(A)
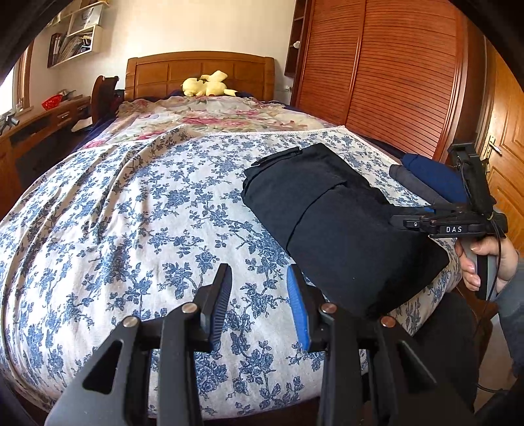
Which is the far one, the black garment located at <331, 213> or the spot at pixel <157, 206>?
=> the spot at pixel <157, 206>
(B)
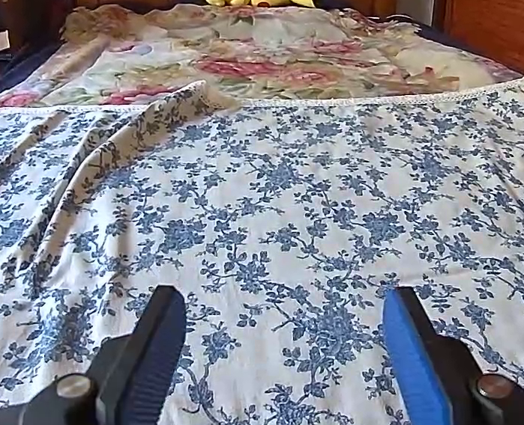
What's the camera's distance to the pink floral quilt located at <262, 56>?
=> 1.279m
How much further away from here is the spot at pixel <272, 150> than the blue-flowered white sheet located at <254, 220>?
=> 0.176m
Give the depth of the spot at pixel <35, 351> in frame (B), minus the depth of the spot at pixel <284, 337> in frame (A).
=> 0.153m
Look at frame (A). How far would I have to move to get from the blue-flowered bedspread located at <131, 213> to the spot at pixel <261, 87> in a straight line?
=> 1.929m
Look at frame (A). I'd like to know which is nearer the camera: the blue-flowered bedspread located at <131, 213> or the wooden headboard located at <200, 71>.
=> the blue-flowered bedspread
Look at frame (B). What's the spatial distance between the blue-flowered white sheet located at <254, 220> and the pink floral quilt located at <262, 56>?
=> 0.878m
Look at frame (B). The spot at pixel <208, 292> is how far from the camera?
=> 0.420m
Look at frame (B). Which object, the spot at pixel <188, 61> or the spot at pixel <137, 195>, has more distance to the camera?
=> the spot at pixel <188, 61>
